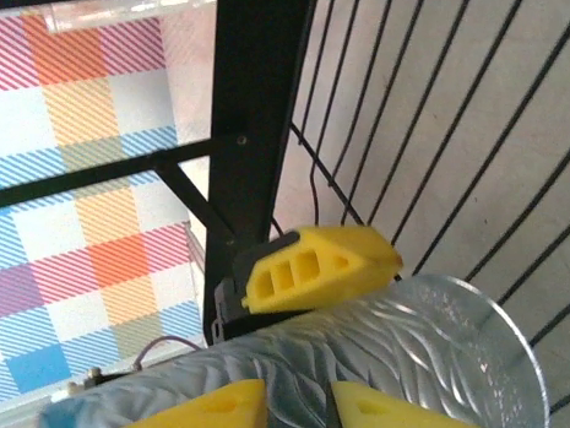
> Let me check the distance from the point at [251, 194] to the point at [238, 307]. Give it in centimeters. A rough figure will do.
13 centimeters
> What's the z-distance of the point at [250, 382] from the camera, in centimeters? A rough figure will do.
9 centimeters
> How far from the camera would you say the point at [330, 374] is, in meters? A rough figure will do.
0.12 meters
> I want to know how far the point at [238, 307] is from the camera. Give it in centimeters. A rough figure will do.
20 centimeters
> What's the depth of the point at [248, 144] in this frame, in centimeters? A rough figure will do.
28 centimeters
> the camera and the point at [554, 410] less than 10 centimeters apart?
nope
